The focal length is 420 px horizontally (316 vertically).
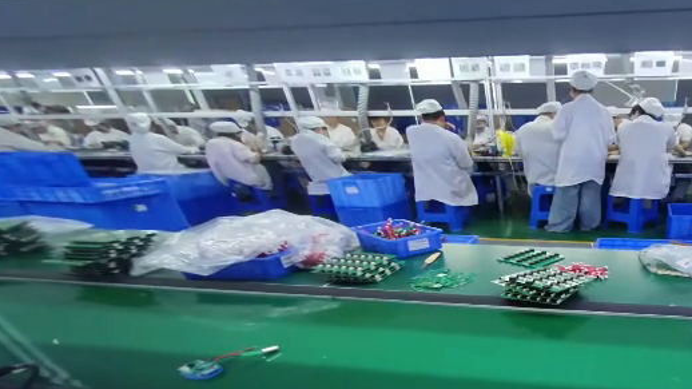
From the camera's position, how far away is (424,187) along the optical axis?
146.66 inches

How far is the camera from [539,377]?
16.38 inches

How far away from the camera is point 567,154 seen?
2981 millimetres

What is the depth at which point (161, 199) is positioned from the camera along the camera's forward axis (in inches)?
142.88

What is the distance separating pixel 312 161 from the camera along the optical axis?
15.522ft

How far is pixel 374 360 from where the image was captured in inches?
22.55

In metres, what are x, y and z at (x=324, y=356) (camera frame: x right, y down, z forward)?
(-0.047, 0.284, 0.615)

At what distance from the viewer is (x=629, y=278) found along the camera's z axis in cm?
67.2

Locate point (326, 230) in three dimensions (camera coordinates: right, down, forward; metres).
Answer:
(-0.049, 0.106, 1.103)

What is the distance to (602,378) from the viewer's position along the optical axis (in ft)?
1.241

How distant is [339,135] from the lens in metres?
5.815

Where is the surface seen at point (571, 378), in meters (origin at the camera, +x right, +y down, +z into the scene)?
(0.222, 0.266, 0.395)
